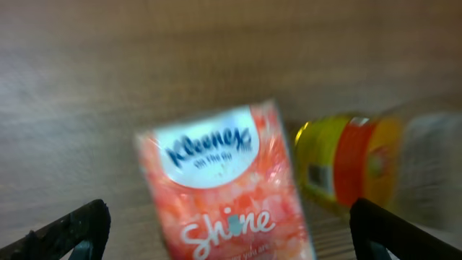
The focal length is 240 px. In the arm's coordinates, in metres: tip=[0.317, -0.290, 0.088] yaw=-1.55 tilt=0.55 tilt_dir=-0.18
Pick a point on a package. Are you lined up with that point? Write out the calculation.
Package: pixel (215, 159)
Where the gripper would land: (229, 213)
Gap right in the picture ≈ -0.007 m
Gap up in the picture ≈ 0.022 m
Picture right, in the arm's axes = (cos(yaw), sin(yaw)) = (cos(-1.55), sin(-1.55)) = (0.021, -1.000)
Picture up, in the arm's axes = (-sin(yaw), cos(yaw)) = (1.000, 0.021)
Move = gap right · picture right + gap up · picture up = -0.007 · (0.021, -1.000) + 0.022 · (1.000, 0.021) = (0.022, 0.007) m
New position = tip + move = (0.317, -0.290) + (0.022, 0.007) = (0.339, -0.283) m
Distance to move = √(0.022² + 0.007²) = 0.023 m
Lined up (within 0.02 m)? 0.023 ≥ 0.02, so no
